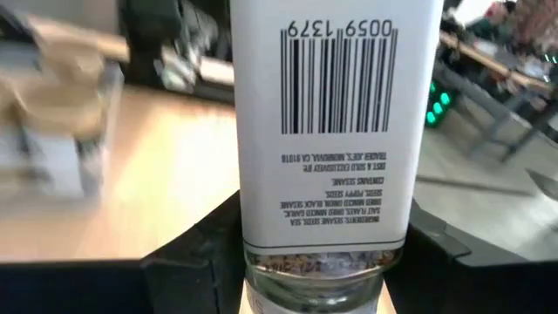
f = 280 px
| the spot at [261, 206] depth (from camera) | 6.9 centimetres |
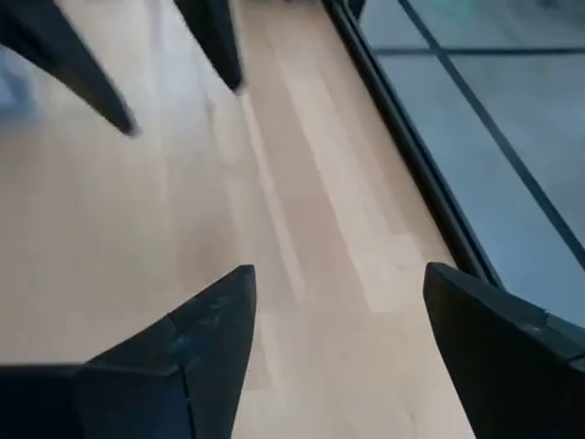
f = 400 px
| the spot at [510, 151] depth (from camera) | 179.7 centimetres |
